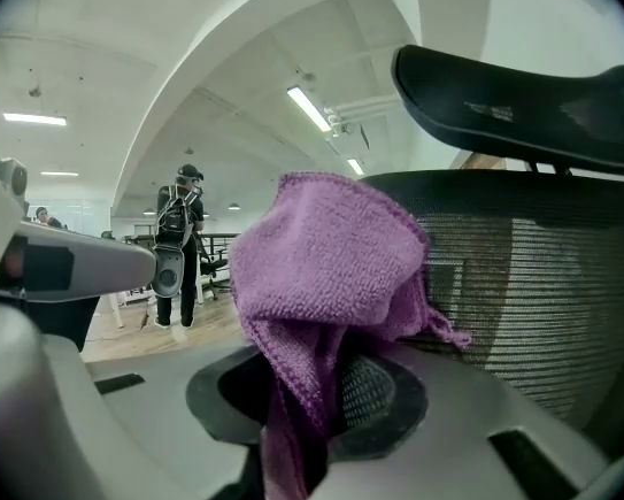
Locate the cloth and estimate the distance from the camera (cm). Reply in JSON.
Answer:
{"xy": [326, 270], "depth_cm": 6.5}

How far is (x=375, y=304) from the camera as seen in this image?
62 mm

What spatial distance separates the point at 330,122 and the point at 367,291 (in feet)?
10.718

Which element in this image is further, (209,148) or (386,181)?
(209,148)

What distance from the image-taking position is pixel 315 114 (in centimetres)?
236.4

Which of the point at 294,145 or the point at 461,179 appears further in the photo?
the point at 294,145

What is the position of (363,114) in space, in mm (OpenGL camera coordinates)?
(809, 2122, -2274)

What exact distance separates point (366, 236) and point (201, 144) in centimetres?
458.8

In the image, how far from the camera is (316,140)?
3743 mm

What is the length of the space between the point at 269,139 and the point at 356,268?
4.380m

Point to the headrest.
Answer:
[545,98]

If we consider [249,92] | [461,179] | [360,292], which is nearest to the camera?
[360,292]

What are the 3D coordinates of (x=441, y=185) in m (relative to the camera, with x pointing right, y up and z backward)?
(0.104, 0.051, -0.116)

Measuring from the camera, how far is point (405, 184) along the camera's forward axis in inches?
5.11

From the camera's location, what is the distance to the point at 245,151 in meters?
3.744

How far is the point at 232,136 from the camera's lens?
316.4 cm

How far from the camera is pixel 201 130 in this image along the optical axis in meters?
2.764

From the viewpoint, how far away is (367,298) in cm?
6.2

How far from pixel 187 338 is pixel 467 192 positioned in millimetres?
2027
